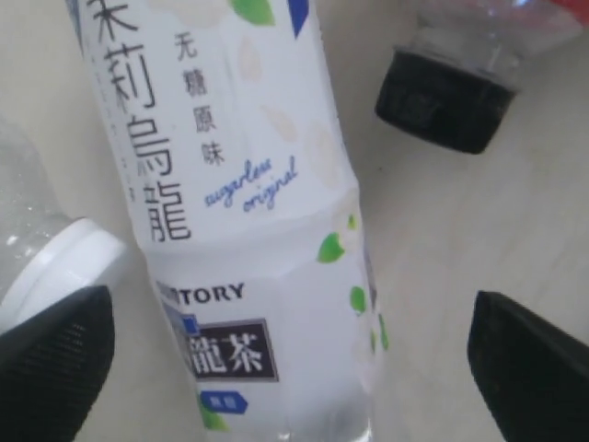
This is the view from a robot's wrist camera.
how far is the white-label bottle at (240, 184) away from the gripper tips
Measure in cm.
4.4
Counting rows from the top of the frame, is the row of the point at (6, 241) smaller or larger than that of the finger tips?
smaller
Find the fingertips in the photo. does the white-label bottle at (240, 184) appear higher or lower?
higher
